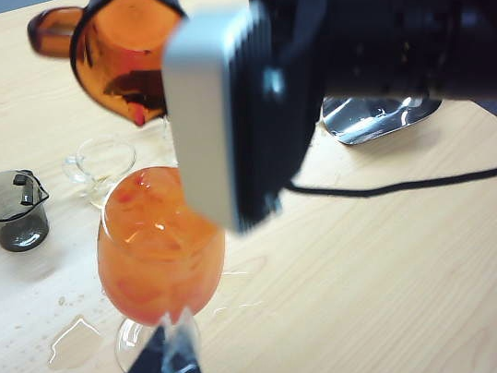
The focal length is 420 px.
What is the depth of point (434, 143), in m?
0.588
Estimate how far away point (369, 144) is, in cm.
57.3
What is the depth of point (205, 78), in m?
0.104
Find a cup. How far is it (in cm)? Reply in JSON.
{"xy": [124, 51], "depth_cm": 19.2}
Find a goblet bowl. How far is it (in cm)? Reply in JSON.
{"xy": [161, 254], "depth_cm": 20.5}
